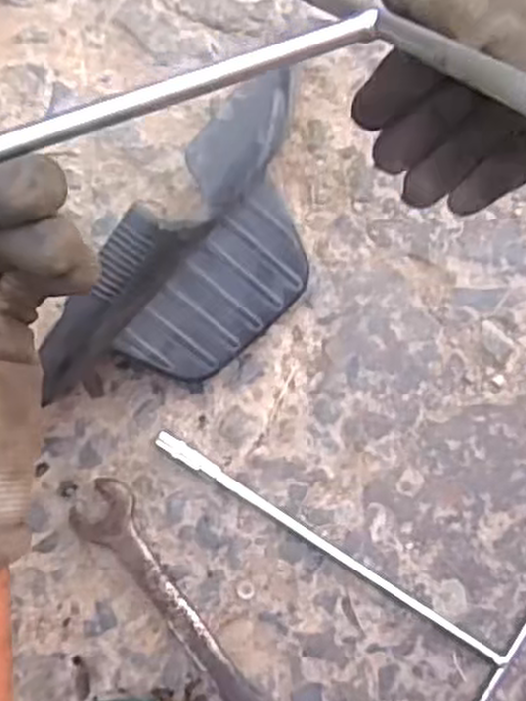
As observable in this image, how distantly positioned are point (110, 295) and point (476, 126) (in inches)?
8.59

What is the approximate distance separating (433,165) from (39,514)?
35.2cm

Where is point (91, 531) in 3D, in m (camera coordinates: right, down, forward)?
(-0.115, 0.123, 0.524)

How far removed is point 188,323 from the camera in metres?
0.524

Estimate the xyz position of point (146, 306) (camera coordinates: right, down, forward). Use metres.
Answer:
(-0.074, -0.026, 0.515)

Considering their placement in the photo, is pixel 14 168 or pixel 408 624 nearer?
pixel 14 168

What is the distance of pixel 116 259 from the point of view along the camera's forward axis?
0.446 m

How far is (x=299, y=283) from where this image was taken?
543 mm

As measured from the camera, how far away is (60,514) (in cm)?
53.7

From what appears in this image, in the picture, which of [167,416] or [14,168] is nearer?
[14,168]

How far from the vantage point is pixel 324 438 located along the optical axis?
1.801 ft

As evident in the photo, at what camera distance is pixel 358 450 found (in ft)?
1.798

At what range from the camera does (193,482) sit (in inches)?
21.33

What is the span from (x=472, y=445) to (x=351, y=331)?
0.116 m

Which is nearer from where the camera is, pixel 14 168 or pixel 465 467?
pixel 14 168

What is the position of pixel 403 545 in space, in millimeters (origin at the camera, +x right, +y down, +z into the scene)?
(97, 136, 532)

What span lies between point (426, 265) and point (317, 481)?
175mm

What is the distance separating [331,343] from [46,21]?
318mm

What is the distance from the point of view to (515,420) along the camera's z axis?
0.551 metres

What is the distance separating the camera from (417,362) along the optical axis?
55.8cm

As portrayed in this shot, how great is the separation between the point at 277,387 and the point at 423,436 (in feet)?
0.356
